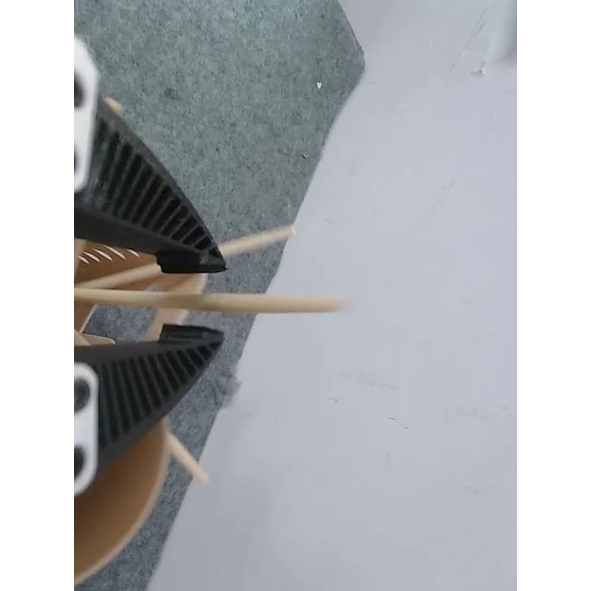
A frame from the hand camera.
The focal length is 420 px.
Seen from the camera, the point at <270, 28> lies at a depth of 45.0 centimeters.
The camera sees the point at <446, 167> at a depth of 39.5 centimeters.
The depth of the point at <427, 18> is 53.7 centimeters.
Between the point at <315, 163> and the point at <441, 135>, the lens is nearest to the point at <441, 135>.
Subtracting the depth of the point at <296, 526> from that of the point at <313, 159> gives 18.3 centimeters.
